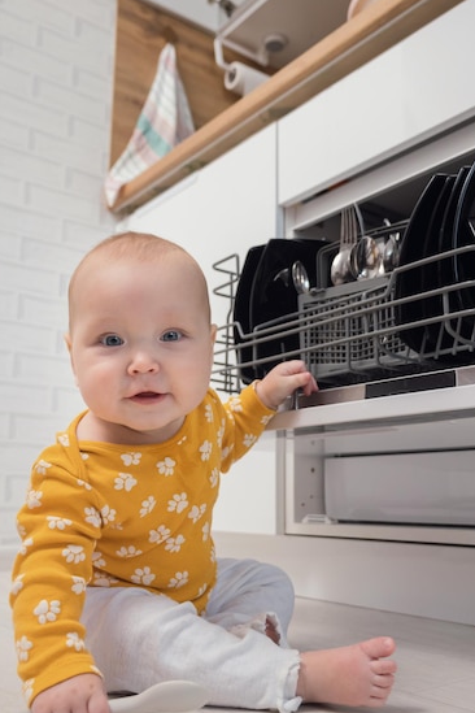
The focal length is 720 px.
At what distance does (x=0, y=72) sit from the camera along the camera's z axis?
1846 mm

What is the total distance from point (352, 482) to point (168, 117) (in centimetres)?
121

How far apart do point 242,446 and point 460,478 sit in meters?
0.37

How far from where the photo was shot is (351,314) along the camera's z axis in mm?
781

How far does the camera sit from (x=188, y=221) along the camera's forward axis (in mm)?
1629

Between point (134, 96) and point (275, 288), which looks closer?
point (275, 288)

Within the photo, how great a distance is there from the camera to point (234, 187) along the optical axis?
149 centimetres

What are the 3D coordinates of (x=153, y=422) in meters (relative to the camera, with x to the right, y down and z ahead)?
(-0.08, 0.07, 0.72)

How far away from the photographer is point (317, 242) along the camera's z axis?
1.09 m

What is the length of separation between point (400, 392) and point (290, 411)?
0.17 m

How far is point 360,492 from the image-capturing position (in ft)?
3.96

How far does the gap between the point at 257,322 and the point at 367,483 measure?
0.36 m

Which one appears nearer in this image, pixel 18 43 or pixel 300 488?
pixel 300 488

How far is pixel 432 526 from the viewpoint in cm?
110

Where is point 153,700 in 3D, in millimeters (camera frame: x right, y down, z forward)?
(-65, 269, 554)

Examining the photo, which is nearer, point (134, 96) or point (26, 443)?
point (26, 443)

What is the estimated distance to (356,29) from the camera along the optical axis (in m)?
1.20

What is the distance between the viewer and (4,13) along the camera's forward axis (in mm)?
1868

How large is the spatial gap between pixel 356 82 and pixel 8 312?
1.01m

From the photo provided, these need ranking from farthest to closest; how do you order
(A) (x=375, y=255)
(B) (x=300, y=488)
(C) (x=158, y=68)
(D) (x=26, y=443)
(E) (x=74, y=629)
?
1. (C) (x=158, y=68)
2. (D) (x=26, y=443)
3. (B) (x=300, y=488)
4. (A) (x=375, y=255)
5. (E) (x=74, y=629)

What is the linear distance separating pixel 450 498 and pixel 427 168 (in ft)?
1.62

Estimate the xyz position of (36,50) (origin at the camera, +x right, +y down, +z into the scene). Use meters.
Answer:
(-0.53, -0.81, 1.92)

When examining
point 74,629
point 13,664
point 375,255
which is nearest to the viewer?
point 74,629
